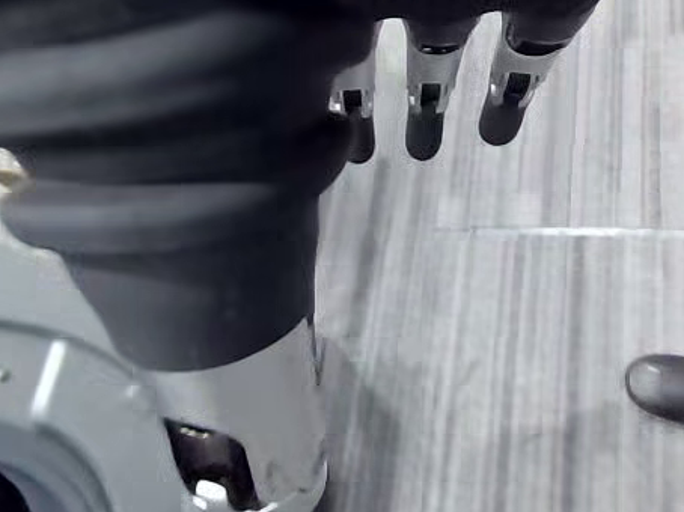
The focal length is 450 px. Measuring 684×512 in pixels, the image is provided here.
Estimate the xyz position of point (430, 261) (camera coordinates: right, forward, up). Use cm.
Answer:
(12.9, 65.5, -0.7)

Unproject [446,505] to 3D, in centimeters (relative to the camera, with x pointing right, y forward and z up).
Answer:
(12.8, 55.9, -30.1)

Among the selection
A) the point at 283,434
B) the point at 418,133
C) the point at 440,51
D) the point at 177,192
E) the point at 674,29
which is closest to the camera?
the point at 177,192

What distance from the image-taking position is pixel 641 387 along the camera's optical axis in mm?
483

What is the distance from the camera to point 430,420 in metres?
0.59

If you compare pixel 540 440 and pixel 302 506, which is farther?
pixel 540 440

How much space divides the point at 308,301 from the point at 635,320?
1.878 ft

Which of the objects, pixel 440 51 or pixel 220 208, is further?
pixel 440 51

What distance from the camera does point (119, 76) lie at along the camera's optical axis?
0.138 feet

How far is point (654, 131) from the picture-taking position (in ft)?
1.84

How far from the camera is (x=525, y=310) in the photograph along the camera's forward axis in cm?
57.6

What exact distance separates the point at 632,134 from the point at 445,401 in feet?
1.40

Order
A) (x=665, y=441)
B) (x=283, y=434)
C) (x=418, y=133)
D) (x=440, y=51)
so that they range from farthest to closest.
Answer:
1. (x=665, y=441)
2. (x=418, y=133)
3. (x=440, y=51)
4. (x=283, y=434)

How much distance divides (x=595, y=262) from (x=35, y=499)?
0.60 metres

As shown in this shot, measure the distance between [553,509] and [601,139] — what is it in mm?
461

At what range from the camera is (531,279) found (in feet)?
1.91

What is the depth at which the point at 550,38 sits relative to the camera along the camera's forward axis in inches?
3.75

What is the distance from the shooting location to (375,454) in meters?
0.61

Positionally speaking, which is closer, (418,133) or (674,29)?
(418,133)

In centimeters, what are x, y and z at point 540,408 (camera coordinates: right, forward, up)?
(23.7, 54.0, -18.2)

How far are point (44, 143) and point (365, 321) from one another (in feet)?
2.11

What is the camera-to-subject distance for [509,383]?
22.15 inches

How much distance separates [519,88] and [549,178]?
0.53 meters
